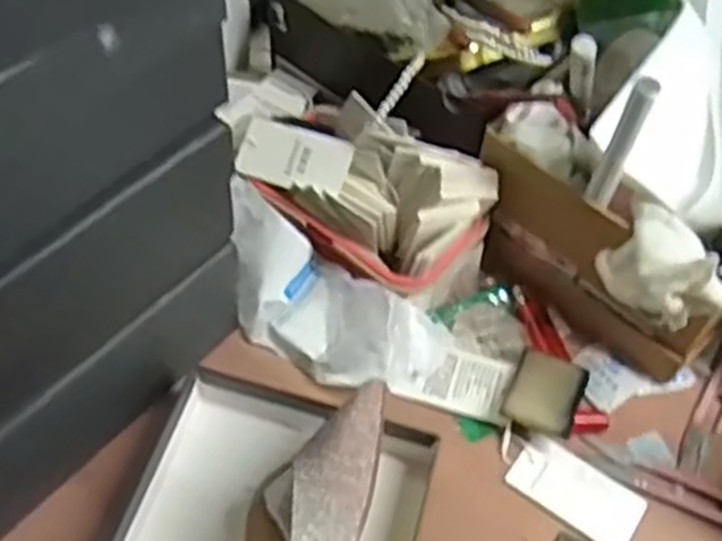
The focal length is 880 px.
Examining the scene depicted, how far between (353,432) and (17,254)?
199 millimetres

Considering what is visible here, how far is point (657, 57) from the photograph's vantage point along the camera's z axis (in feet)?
1.772

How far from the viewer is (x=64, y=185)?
39.9 cm

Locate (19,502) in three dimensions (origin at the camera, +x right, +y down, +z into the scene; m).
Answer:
(-0.202, 0.137, 0.520)

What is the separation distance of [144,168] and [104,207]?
0.028 meters

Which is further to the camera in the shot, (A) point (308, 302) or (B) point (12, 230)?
(A) point (308, 302)

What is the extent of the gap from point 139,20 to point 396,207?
0.868 feet

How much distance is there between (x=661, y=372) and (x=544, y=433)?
0.101m

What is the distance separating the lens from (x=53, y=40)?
351mm

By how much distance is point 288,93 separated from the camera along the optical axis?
26.58 inches

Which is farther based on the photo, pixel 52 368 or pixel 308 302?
pixel 308 302

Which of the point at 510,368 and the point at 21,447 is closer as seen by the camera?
the point at 21,447

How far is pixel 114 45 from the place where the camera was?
37.5 cm

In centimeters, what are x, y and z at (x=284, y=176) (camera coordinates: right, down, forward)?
(-5.3, -6.5, 60.7)

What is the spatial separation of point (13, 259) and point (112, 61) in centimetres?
10.2

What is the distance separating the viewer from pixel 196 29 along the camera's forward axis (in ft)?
1.336

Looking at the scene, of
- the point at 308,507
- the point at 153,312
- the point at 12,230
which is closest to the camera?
the point at 12,230

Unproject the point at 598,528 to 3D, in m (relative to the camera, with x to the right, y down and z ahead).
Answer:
(0.144, 0.157, 0.537)

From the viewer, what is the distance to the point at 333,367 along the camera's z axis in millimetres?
576

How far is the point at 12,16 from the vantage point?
0.330 m

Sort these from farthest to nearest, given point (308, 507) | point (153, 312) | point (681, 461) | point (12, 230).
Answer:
point (681, 461)
point (153, 312)
point (308, 507)
point (12, 230)

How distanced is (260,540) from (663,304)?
25.5 centimetres

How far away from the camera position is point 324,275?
0.611 m
